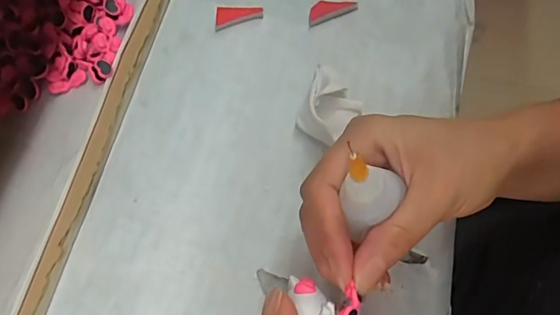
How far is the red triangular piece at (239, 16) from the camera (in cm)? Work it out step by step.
Opposite edges: (215, 16), (261, 16)
True size ~ 3.3 cm
Apparent size = 261 - 215 = 46 px
Focal length ~ 460 px
Distance from the camera = focal length * true size / apparent size = 460 * 3.3 / 46 = 33.0 cm
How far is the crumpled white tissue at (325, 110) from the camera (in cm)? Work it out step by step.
Opposite edges: (315, 70), (361, 113)
True size ~ 4.0 cm
Apparent size = sqrt((361 - 315)**2 + (113 - 70)**2) = 63 px
Distance from the camera = focal length * true size / apparent size = 460 * 4.0 / 63 = 29.2 cm
